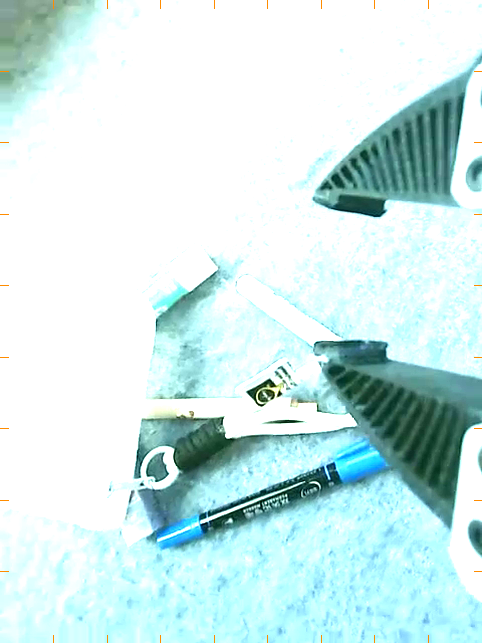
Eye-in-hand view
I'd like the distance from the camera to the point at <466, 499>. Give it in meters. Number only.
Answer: 0.071
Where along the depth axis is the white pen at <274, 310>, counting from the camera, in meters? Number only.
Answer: 0.249
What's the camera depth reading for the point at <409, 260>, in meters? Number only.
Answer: 0.251
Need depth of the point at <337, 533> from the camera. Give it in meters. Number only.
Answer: 0.226
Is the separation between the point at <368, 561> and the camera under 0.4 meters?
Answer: yep
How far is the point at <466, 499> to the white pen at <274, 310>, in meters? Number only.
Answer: 0.181
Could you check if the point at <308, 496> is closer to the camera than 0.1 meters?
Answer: nope
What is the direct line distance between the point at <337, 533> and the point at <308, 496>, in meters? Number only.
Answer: 0.022
